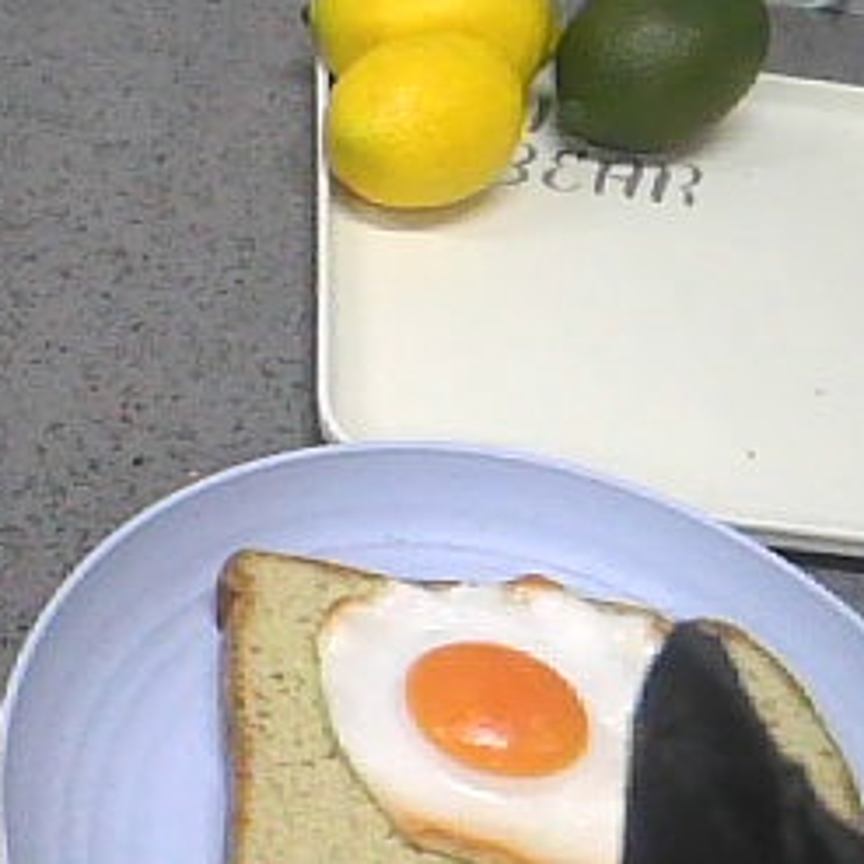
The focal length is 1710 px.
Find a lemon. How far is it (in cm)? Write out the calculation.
Location: (425, 113)
Opposite edges: (327, 120), (522, 120)
Apparent size = 522 − 327 = 195 px
Actual size ≈ 6.5 cm
Depth = focal length × actual size / apparent size = 1710 × 6.5 / 195 = 57.0 cm
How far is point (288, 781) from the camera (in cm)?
36.7
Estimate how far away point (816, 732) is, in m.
0.399
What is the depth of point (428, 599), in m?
0.405
